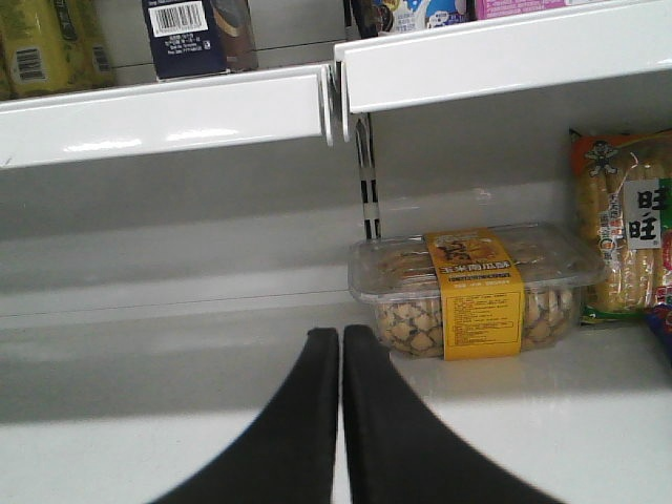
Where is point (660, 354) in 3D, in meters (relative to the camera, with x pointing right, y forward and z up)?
(0.301, 0.484, -0.110)

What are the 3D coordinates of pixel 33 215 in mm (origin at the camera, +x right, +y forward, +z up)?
(-390, 664, 26)

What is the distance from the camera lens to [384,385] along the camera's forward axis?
0.290ft

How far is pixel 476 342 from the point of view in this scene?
49.7 cm

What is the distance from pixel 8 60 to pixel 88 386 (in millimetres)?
338

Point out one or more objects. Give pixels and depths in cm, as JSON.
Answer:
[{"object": "yellow label", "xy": [479, 289], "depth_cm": 46.7}, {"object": "snack bag", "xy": [626, 226], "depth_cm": 52.9}]

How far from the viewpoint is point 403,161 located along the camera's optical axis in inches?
23.49

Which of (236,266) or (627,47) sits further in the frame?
(236,266)

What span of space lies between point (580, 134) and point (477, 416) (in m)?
0.32

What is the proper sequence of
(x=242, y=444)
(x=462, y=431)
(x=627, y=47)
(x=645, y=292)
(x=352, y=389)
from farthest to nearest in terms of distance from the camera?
(x=645, y=292), (x=462, y=431), (x=627, y=47), (x=352, y=389), (x=242, y=444)

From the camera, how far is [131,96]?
246 millimetres

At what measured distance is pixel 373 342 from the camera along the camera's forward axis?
0.349 ft

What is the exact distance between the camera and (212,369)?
56.4cm

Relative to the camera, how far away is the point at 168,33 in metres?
0.30

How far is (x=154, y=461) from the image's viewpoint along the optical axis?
44.1 cm

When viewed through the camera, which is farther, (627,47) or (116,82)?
(116,82)

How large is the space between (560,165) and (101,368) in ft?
1.87

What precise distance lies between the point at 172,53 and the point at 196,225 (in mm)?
370
